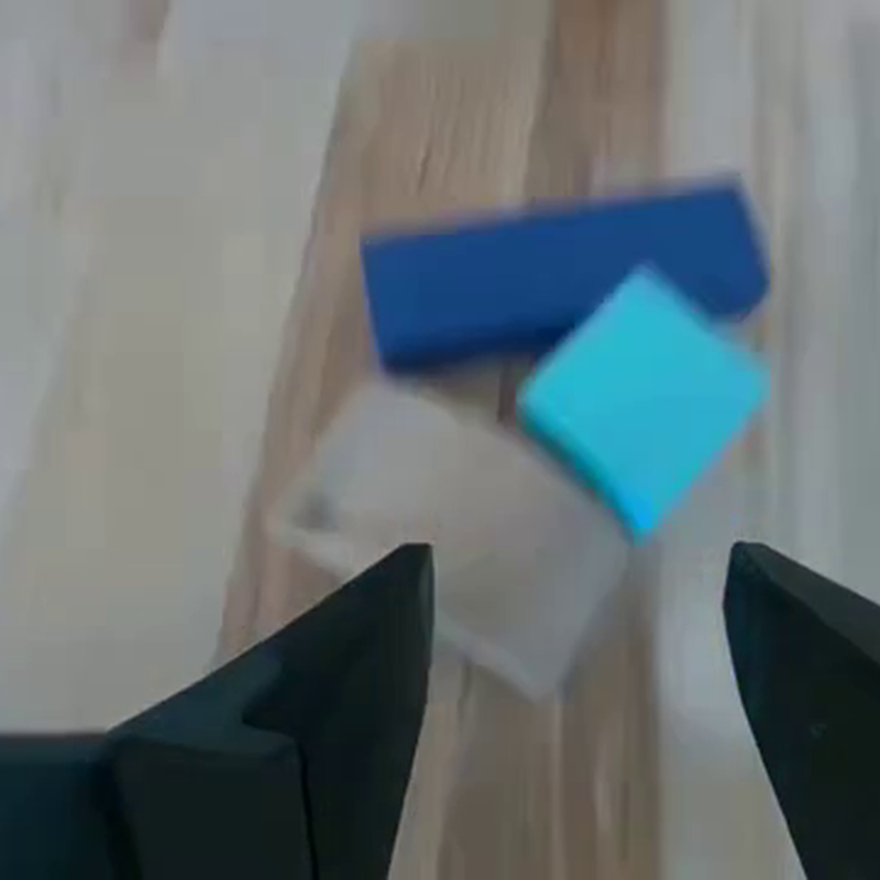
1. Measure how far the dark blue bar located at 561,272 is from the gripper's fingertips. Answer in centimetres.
It's 6.7 cm.
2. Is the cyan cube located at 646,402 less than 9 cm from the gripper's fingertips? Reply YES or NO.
YES.
